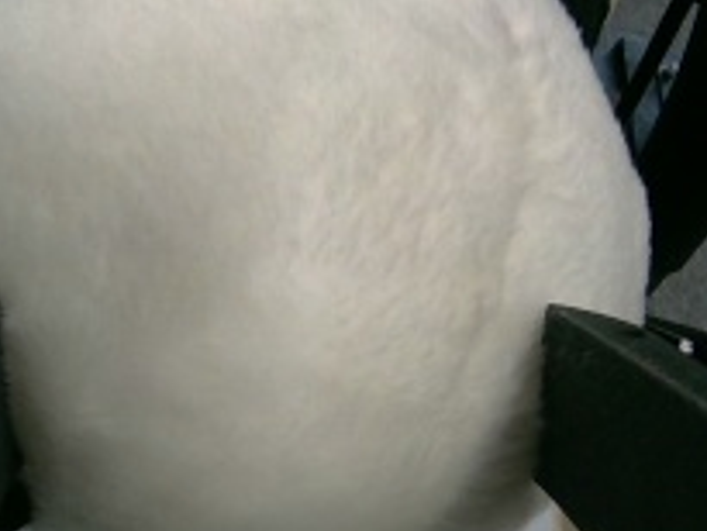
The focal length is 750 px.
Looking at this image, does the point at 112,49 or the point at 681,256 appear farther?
the point at 681,256

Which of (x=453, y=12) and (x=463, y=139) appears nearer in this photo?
(x=463, y=139)

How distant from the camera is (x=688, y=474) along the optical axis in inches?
3.02

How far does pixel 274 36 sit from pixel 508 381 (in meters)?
0.055

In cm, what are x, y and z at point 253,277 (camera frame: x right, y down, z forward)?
(-1.1, 0.1, 8.0)

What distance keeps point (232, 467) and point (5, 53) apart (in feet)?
0.223

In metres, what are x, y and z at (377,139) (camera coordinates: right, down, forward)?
(0.002, -0.014, 0.088)

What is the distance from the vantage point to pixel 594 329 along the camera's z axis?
0.303ft

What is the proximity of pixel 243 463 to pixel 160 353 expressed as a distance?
0.015m

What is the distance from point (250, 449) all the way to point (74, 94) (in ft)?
0.180

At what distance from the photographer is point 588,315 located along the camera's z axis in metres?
0.098

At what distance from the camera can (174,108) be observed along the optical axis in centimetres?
9.8

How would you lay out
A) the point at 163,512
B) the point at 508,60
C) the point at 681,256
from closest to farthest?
the point at 163,512 < the point at 508,60 < the point at 681,256

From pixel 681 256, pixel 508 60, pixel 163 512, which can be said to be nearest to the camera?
pixel 163 512

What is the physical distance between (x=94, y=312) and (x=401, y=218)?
3.6 centimetres

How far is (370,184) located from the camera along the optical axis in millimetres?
86

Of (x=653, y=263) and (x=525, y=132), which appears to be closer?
(x=525, y=132)

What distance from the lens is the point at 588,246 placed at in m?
0.105

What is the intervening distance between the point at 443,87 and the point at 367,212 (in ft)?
0.081

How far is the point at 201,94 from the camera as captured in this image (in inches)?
3.91

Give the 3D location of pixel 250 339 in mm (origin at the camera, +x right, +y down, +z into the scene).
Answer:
(-11, 8, 80)

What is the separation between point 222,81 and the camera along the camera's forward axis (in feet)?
0.330

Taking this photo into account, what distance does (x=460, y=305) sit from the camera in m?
0.090
